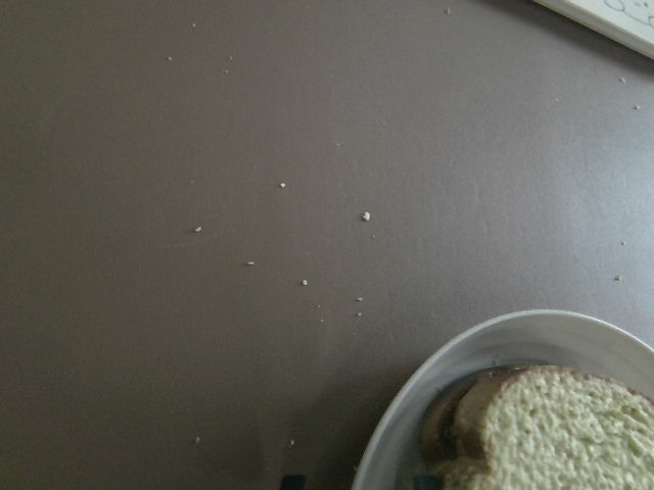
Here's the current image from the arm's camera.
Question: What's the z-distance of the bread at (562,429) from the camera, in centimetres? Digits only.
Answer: 16.6

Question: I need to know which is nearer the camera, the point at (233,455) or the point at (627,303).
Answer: point at (233,455)

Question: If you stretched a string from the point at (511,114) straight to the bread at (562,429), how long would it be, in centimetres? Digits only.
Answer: 17.2

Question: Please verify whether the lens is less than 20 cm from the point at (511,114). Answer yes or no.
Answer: no

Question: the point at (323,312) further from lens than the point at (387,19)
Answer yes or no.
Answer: no

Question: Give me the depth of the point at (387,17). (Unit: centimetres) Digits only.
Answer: 25.7

